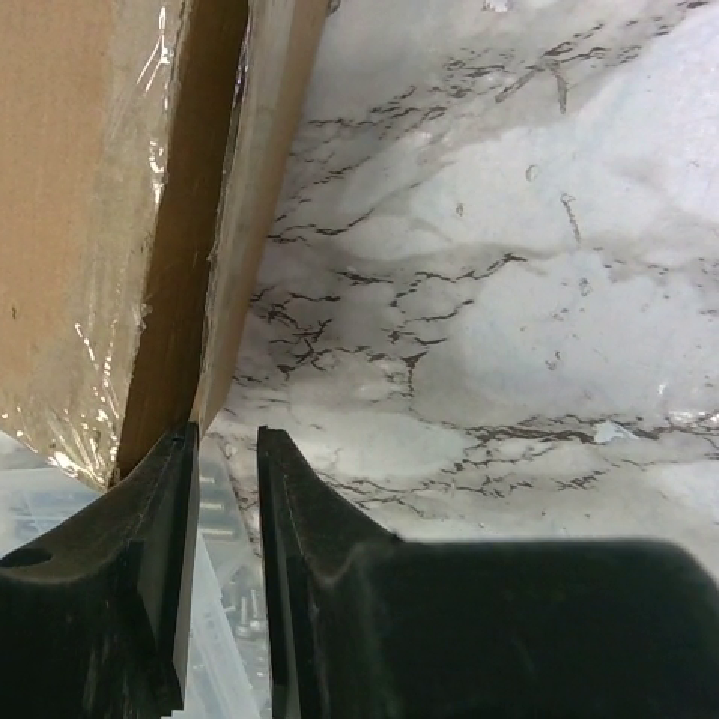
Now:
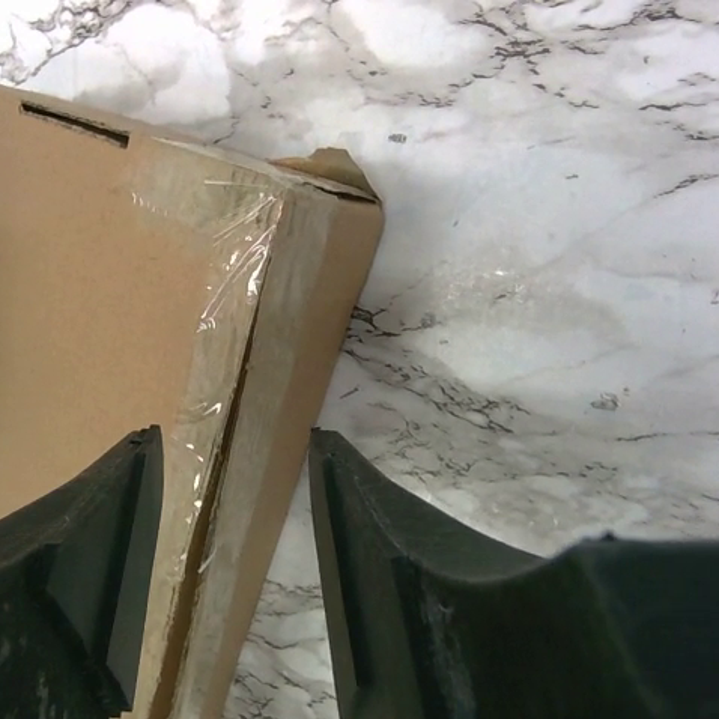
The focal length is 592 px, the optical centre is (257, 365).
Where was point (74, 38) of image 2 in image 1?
out of view
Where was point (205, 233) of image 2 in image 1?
out of view
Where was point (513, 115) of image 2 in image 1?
out of view
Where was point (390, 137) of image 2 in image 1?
out of view
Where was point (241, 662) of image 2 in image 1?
[278, 283]
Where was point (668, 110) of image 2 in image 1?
out of view
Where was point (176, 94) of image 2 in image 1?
out of view
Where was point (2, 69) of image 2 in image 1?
out of view
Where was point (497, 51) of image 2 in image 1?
out of view
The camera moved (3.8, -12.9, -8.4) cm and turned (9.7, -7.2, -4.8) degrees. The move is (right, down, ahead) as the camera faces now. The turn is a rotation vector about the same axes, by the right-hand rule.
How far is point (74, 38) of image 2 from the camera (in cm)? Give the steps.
Match in image 1: out of view, so can't triangulate
Depth ~ 28.1 cm
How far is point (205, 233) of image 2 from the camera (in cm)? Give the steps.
Match in image 1: out of view, so can't triangulate
Depth ~ 16.5 cm
